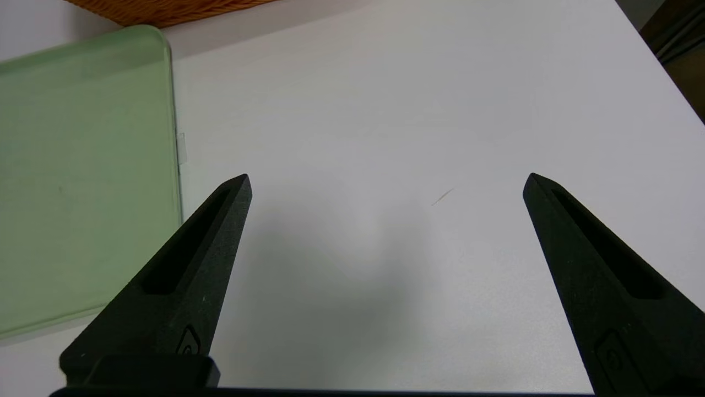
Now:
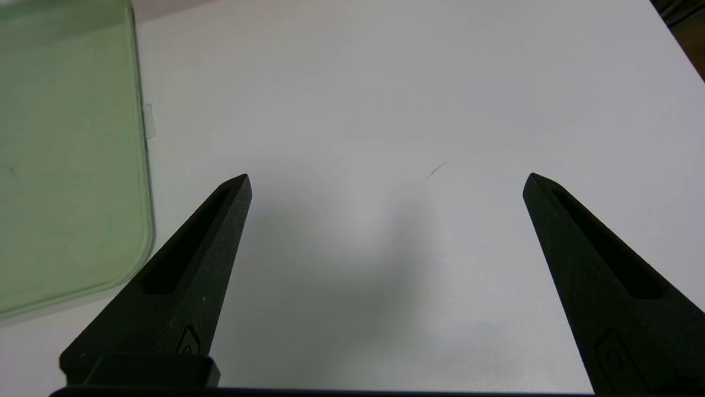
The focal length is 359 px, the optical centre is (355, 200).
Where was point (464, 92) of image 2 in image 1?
[470, 124]
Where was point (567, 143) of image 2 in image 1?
[567, 172]
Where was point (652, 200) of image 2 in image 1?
[649, 226]
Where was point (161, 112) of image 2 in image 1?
[193, 140]
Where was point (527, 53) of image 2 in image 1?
[529, 88]
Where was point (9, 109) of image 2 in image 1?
[60, 137]
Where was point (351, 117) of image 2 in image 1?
[365, 146]
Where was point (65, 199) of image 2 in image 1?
[106, 218]
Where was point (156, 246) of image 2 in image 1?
hidden
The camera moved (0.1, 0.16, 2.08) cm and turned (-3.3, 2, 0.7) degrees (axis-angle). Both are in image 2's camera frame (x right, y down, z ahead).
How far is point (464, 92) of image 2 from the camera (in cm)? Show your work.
Same point in image 1: (470, 124)
Lens distortion: small
With the camera's turn undone = (470, 124) rotated by (3.3, -2, -0.7) degrees = (457, 102)
Shift in y = 102 - 92 = 10 px
Pixels from centre = 102 - 200 = -98 px
Depth = (focal length × move down - pixels from centre × move ahead) / shift = (359 × 0.16 - (-98) × 2.08) / 10 = (57.44 - (-203.84)) / 10 = 261.28 / 10 = 26.1 cm
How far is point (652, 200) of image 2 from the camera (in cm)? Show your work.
Same point in image 1: (649, 226)
Lens distortion: small
With the camera's turn undone = (649, 226) rotated by (3.3, -2, -0.7) degrees = (628, 201)
Shift in x = 628 - 652 = -24 px
Pixels from centre = 628 - 355 = 273 px
Depth = (focal length × move right - pixels from centre × move ahead) / shift = (359 × 0.1 - 273 × 2.08) / (-24) = (35.9 - 567.84) / (-24) = -531.94 / (-24) = 22.2 cm
